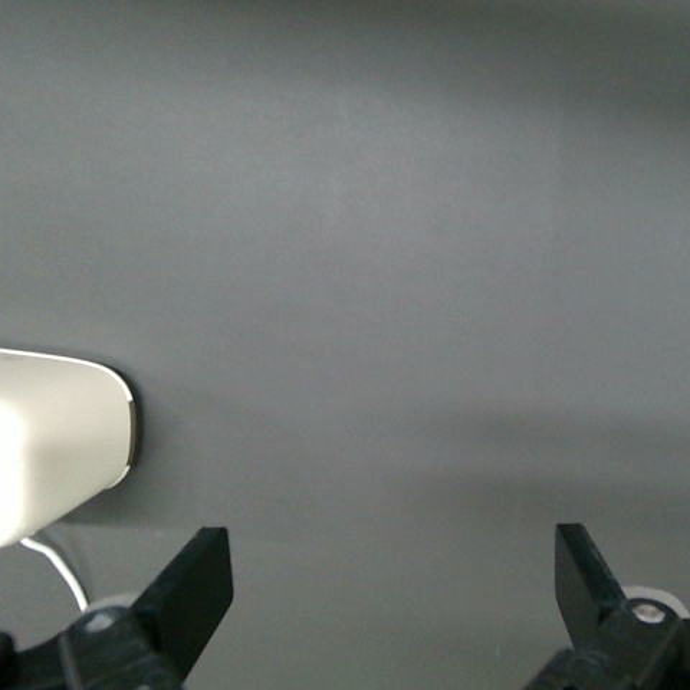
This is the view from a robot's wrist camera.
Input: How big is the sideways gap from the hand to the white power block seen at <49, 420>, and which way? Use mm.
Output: My estimate is 299 millimetres left.
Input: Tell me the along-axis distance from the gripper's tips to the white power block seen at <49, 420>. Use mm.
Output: Approximately 283 millimetres.
